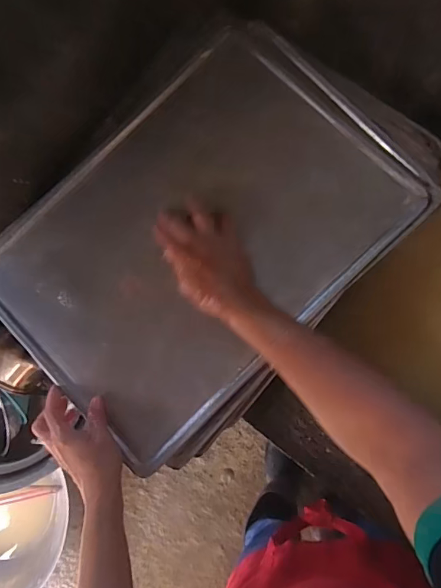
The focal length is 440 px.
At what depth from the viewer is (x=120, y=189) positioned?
53.4cm

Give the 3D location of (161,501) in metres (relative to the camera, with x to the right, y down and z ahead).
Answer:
(-0.172, 0.604, 1.257)

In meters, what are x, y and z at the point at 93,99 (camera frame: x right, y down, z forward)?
(-0.155, -0.238, 0.551)

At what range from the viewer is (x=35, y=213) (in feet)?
1.793

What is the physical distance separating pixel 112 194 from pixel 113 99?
0.469ft

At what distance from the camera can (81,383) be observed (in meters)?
0.499

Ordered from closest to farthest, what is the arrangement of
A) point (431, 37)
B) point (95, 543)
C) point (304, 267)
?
1. point (95, 543)
2. point (304, 267)
3. point (431, 37)

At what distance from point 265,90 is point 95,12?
20.4cm

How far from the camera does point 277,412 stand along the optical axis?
52.5cm

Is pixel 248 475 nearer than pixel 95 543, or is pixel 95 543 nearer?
pixel 95 543

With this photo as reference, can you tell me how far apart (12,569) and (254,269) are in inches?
52.91

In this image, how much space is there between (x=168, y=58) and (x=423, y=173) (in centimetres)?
38.2

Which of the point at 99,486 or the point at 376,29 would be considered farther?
the point at 376,29

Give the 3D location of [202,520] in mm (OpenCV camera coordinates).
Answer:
(-51, 644, 1227)

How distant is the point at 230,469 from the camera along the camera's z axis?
1235mm

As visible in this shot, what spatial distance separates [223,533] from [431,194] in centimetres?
108.5

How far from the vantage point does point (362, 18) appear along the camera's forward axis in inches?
24.33

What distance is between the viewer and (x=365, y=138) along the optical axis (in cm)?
52.5

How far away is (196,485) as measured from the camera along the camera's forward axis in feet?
4.093

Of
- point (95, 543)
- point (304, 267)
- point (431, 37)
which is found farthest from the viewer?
point (431, 37)

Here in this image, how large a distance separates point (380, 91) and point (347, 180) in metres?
0.187

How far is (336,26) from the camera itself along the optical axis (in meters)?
0.625

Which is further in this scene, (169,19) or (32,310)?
(169,19)
